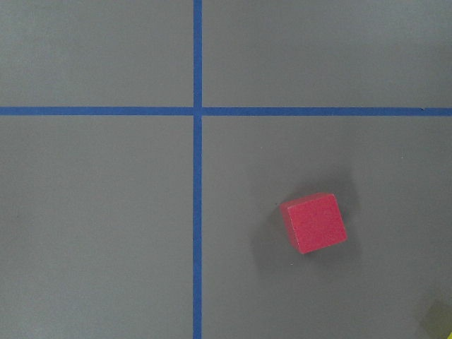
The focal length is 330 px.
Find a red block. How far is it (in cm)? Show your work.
Pixel: (313, 219)
Edge pixels: (306, 197), (321, 247)
Apparent span = sqrt((321 - 306)^2 + (247 - 197)^2) = 52 px
True span ≈ 5.3 cm
Depth = focal length * true span / apparent span = 330 * 5.3 / 52 = 33.6 cm
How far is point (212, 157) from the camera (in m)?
0.385
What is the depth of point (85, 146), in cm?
38.3
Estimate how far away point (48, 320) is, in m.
0.376
